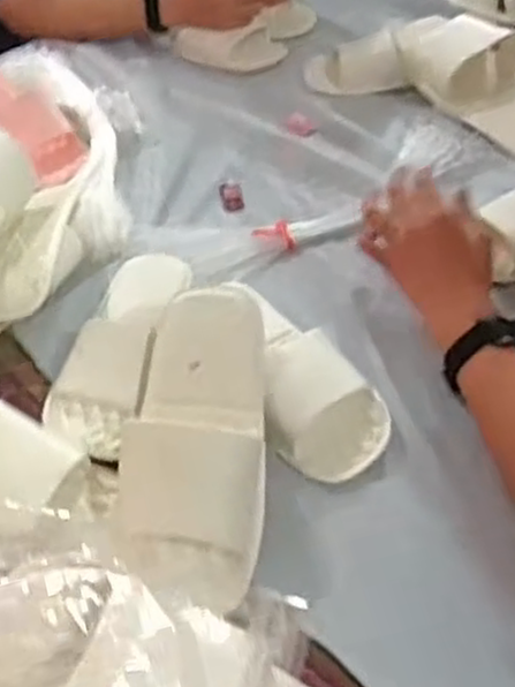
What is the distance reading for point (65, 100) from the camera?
953mm

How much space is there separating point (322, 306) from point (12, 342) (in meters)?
0.29

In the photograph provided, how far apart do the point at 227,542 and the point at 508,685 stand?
0.677ft

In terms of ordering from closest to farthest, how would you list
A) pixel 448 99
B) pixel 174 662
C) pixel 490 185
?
pixel 174 662
pixel 490 185
pixel 448 99

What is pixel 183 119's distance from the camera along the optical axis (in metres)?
0.98

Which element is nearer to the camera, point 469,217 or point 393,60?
point 469,217

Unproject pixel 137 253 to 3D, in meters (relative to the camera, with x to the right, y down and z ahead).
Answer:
(-0.120, -0.090, 0.835)

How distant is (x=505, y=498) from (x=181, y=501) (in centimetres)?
25.9

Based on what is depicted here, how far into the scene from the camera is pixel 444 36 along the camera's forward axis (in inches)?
39.36

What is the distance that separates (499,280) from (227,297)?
0.874 feet

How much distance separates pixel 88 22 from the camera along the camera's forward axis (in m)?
1.09

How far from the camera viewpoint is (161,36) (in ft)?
3.60

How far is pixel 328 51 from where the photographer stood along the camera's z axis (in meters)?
1.08

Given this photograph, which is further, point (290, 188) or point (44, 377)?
point (290, 188)

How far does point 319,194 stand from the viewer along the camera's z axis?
896 mm

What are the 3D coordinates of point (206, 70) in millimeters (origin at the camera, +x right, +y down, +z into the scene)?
(-65, -346, 1066)

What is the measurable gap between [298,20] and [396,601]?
0.77 meters

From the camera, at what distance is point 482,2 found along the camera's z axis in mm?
1075

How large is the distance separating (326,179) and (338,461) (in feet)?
1.14

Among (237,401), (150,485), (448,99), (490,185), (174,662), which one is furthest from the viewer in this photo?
(448,99)

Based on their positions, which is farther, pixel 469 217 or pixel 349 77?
pixel 349 77

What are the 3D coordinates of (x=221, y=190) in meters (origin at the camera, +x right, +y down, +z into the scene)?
(-0.039, -0.165, 0.911)

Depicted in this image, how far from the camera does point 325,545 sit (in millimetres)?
655
